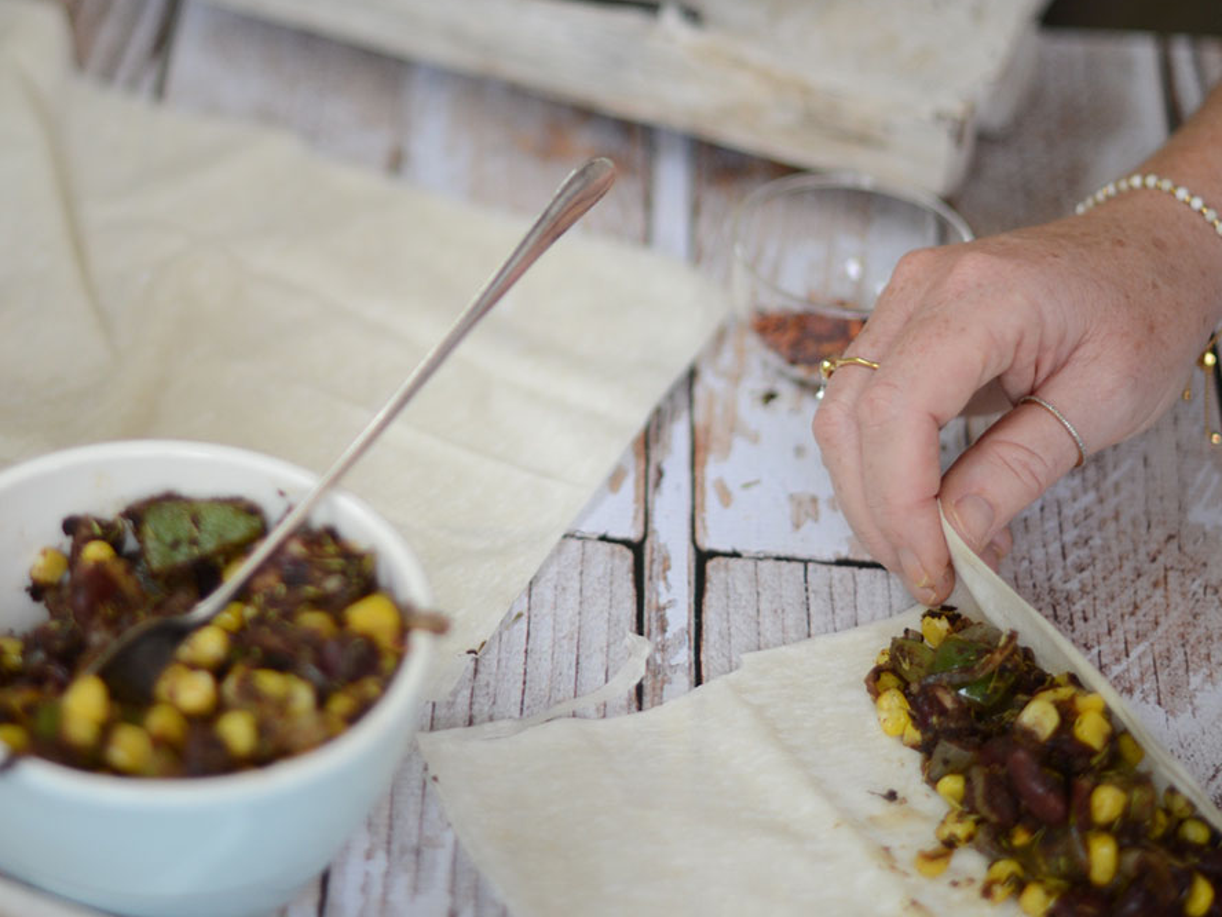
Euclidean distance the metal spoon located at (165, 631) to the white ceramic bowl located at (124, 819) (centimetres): 6
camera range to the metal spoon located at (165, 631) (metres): 0.70
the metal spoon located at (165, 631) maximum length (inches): 7
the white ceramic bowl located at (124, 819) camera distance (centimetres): 65
